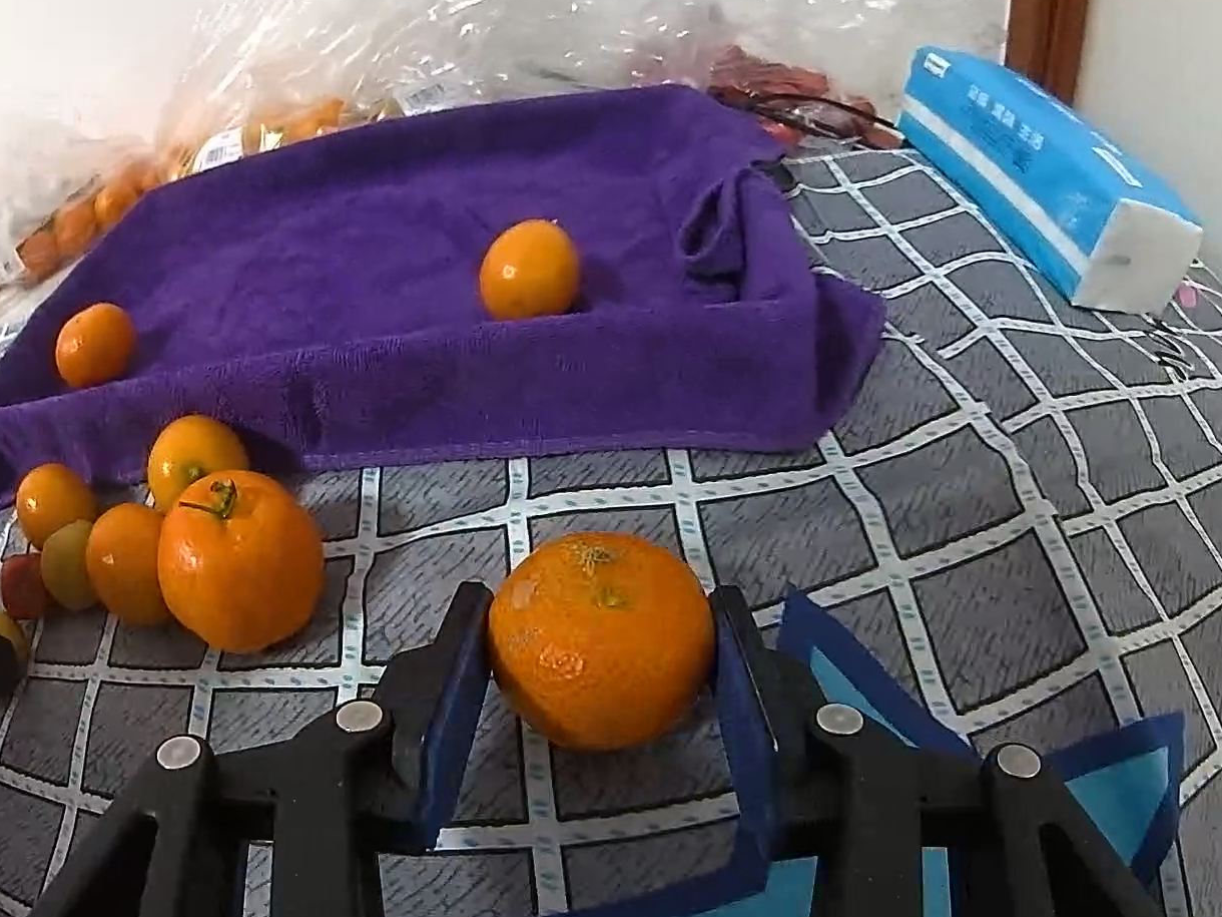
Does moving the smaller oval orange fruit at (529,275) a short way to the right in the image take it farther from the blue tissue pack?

no

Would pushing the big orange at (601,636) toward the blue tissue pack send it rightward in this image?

yes

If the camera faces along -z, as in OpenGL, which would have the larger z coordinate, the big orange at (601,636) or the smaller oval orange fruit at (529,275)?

the big orange

